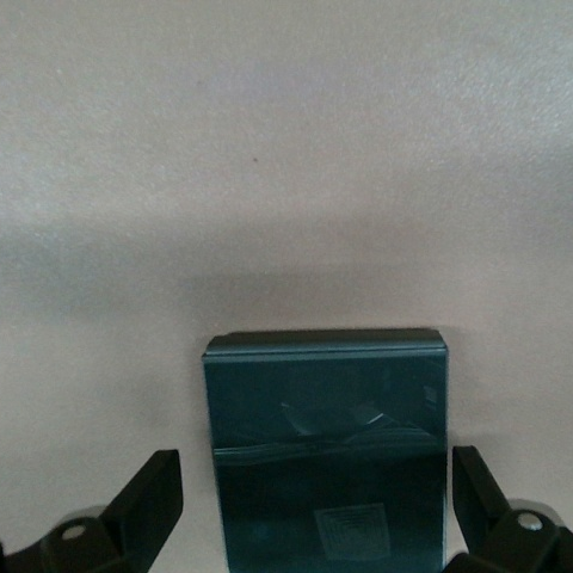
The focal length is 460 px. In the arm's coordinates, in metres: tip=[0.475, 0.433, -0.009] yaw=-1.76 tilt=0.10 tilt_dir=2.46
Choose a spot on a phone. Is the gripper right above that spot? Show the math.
Phone: at (326, 448)
Going straight down, the gripper lands at: (317, 456)
Error right in the picture ≈ 0.005 m
Error up in the picture ≈ 0.015 m
Picture right, in the arm's axes = (cos(yaw), sin(yaw)) = (cos(-1.76), sin(-1.76)) = (-0.188, -0.982)
Picture up, in the arm's axes = (-sin(yaw), cos(yaw)) = (0.982, -0.188)
Move = error right * picture right + error up * picture up = 0.005 * (-0.188, -0.982) + 0.015 * (0.982, -0.188) = (0.014, -0.008) m
New position = tip + move = (0.475, 0.433) + (0.014, -0.008) = (0.489, 0.425) m
Length of the move = sqrt(0.014^2 + (-0.008)^2) = 0.016 m
Lined up (within 0.02 m)? 0.016 < 0.02, so yes
